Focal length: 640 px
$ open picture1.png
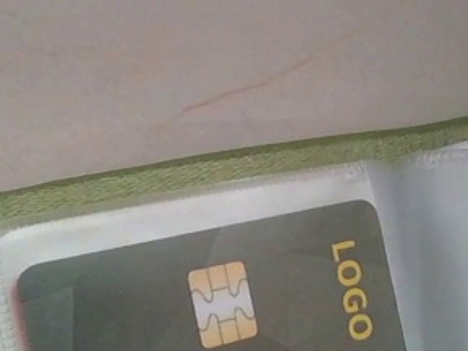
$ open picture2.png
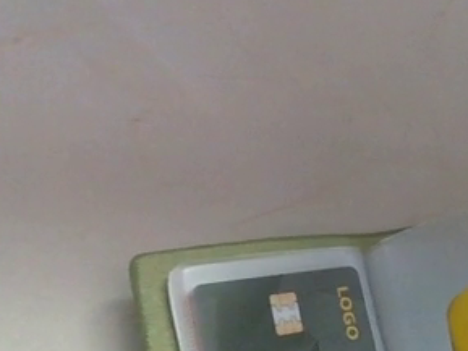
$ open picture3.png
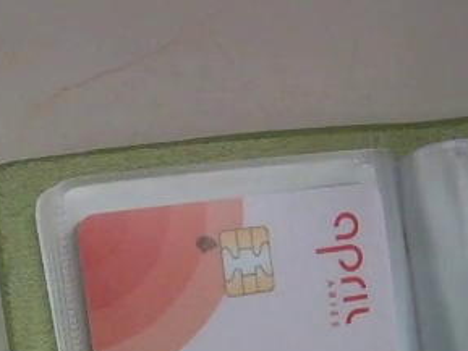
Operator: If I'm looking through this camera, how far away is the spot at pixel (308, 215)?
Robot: 11.6 centimetres
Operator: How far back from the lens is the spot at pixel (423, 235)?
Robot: 12.2 centimetres
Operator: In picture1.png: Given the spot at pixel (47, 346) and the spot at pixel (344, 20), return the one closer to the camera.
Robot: The spot at pixel (47, 346)
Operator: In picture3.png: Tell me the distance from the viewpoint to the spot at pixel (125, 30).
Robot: 12.2 centimetres
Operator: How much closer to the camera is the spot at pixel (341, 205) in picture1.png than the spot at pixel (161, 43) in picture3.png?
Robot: 2.5 centimetres
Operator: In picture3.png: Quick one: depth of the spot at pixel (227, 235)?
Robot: 11.2 centimetres
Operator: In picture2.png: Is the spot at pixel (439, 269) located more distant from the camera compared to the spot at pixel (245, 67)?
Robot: Nope
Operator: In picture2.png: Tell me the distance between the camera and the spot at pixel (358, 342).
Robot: 17.5 centimetres
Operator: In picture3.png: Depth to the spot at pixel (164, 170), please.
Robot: 11.6 centimetres
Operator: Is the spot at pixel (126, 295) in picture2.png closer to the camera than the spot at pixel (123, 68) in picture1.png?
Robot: Nope
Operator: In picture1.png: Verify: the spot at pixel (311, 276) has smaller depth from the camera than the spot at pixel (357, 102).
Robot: Yep
